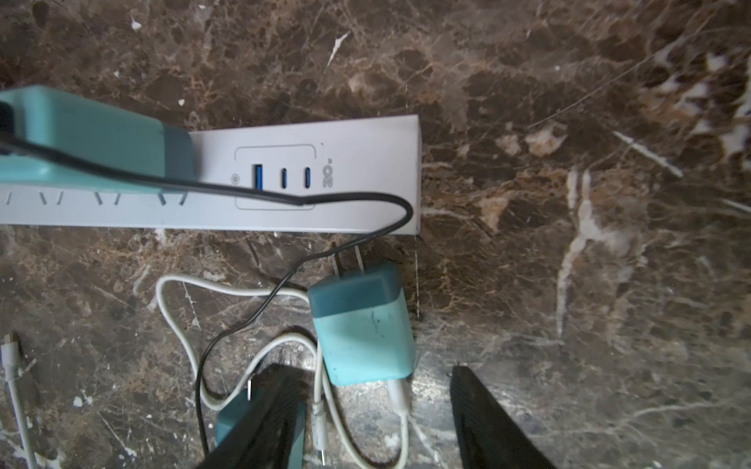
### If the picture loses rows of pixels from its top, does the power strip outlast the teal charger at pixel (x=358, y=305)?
no

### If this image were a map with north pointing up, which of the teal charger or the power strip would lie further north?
the power strip

